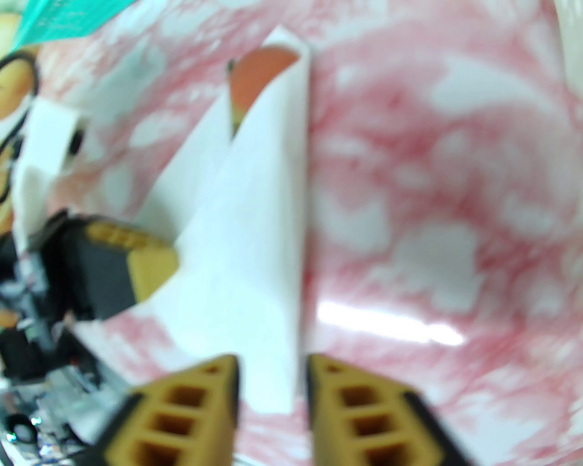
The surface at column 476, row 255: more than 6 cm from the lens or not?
yes
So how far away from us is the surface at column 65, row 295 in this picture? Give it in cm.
15.2 cm
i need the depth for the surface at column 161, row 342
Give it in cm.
22.8 cm
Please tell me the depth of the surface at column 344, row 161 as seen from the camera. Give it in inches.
5.5 in
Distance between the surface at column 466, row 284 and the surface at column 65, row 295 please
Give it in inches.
8.8 in
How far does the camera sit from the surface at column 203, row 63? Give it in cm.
17.6 cm
